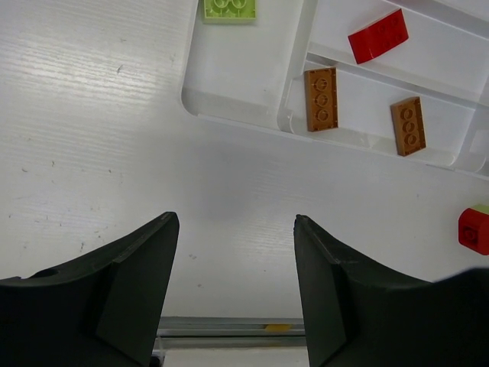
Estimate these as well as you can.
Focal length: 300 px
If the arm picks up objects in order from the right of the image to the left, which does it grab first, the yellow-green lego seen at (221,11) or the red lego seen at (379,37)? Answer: the red lego
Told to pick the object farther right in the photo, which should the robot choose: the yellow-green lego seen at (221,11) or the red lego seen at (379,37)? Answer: the red lego
